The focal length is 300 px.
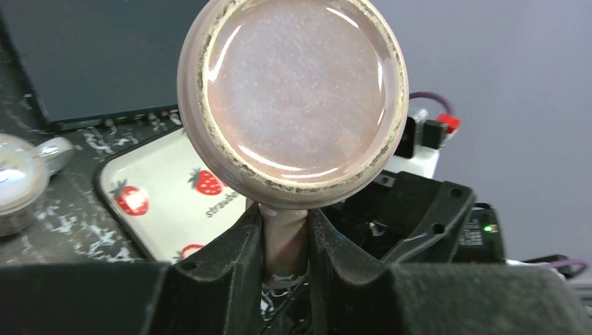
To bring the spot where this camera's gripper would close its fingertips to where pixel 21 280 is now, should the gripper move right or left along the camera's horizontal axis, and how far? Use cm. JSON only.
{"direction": "left", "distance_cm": 2.7}

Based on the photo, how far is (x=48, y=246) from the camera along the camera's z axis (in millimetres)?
384

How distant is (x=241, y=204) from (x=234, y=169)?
0.50 meters

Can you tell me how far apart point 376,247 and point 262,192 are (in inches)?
7.09

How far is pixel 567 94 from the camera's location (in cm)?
50.2

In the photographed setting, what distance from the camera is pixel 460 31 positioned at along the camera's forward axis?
0.55 metres

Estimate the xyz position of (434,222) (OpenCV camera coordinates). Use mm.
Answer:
(98, 36, 205)

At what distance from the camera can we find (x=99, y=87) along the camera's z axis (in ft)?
1.47

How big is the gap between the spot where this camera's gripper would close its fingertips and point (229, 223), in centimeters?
43.4

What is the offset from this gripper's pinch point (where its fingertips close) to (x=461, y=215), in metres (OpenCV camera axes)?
(0.120, 0.013, 0.057)

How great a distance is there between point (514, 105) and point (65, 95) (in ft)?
2.42

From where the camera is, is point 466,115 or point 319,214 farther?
point 466,115

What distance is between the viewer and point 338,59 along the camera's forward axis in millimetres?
105

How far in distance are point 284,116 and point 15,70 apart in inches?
20.53

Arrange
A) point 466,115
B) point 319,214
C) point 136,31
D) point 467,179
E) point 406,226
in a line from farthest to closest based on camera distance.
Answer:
point 467,179, point 466,115, point 136,31, point 406,226, point 319,214

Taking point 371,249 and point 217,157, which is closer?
point 217,157

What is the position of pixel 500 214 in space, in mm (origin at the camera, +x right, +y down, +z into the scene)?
(454, 95, 644)

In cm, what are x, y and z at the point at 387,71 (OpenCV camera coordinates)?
(3.5, -3.5, 10.8)

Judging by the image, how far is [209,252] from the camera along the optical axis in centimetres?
8.3

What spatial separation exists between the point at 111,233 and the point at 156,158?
14.0 cm

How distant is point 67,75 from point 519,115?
29.66 inches

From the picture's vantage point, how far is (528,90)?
1.738ft

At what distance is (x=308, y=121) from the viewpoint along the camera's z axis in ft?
0.34

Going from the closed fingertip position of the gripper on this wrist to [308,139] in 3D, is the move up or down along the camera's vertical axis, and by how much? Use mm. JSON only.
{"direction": "up", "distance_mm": 28}

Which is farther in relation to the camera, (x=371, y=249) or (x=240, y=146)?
(x=371, y=249)

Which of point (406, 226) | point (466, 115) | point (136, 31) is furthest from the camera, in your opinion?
point (466, 115)

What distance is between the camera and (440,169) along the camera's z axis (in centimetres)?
68.0
